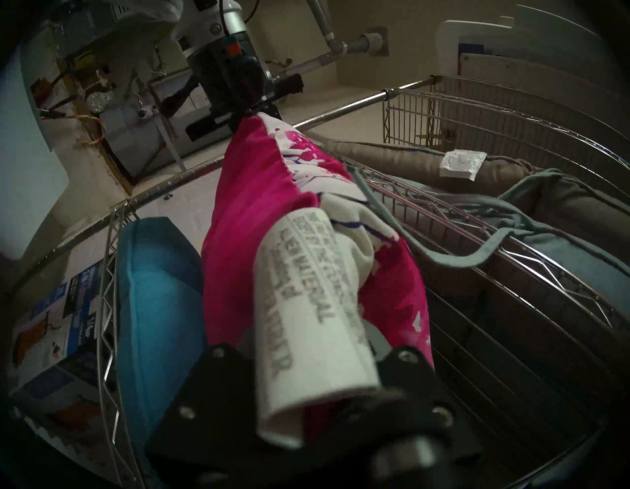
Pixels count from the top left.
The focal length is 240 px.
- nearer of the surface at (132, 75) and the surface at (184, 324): The surface at (184, 324).
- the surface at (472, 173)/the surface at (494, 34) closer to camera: The surface at (472, 173).
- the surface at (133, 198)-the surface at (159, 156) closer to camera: The surface at (133, 198).
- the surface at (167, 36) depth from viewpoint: 167.5 cm.
